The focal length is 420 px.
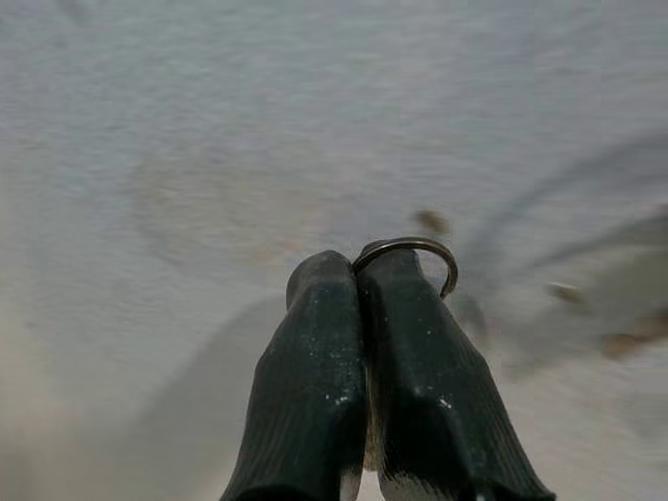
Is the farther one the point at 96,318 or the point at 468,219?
the point at 96,318

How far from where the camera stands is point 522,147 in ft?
0.280

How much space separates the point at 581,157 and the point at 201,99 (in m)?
0.084

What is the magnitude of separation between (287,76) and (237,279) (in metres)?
0.057

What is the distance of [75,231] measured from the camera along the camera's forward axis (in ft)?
0.441

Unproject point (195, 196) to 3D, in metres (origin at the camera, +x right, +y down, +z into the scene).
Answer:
(-0.038, -0.013, 0.116)

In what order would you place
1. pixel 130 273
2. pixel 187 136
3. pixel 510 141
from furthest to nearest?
pixel 130 273
pixel 187 136
pixel 510 141

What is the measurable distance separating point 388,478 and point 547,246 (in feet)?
0.198

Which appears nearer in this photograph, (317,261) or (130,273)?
(317,261)

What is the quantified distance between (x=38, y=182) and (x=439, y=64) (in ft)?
0.396

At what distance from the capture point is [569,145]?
0.271 ft

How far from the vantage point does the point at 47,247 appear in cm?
14.1

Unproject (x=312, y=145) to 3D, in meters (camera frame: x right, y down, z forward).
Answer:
(-0.005, -0.023, 0.099)

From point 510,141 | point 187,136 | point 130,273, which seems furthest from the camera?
point 130,273

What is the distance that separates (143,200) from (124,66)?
0.037 metres

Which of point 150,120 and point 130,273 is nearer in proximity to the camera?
point 150,120

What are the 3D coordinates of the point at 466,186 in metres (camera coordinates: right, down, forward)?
(0.029, -0.012, 0.092)

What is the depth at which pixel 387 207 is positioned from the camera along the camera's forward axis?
0.320 ft

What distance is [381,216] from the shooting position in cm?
9.9

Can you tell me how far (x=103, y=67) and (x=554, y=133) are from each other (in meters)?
0.104

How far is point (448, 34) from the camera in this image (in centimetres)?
7.9

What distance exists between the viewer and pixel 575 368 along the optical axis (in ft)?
0.362

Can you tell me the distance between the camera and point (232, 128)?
0.103 metres
